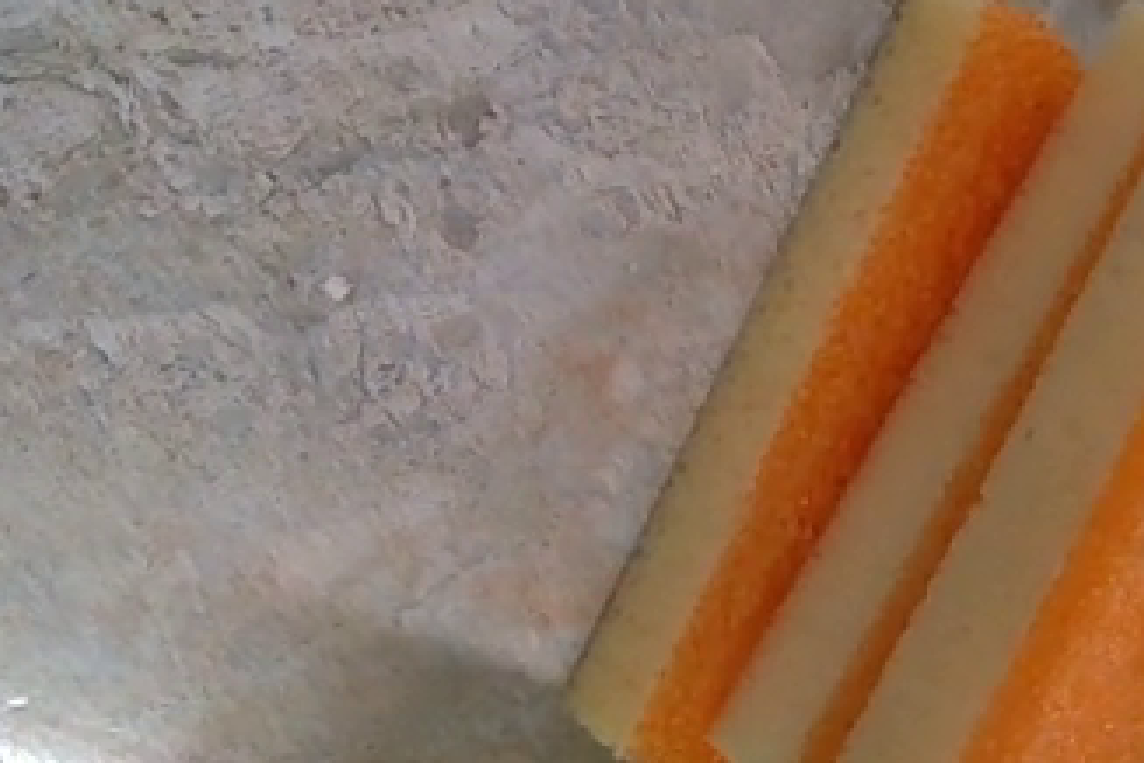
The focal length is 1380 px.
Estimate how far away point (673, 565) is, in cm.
18.8
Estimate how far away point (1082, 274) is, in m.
0.173
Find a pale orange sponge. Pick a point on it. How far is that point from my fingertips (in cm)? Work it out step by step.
Where the fingertips would meet: pixel (658, 745), depth ≈ 9.6 cm
Pale orange sponge: pixel (967, 89), depth ≈ 18.4 cm
Ahead = object depth − fingertip depth = 18.4 − 9.6 = 8.8 cm
Right of the fingertips ≈ 4.3 cm
Down from the fingertips ≈ -5.7 cm
Straight-line distance = √(ahead² + right² + down²) = √(8.8² + 4.3² + (-5.7)²) = 11.3 cm
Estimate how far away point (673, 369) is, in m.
0.190
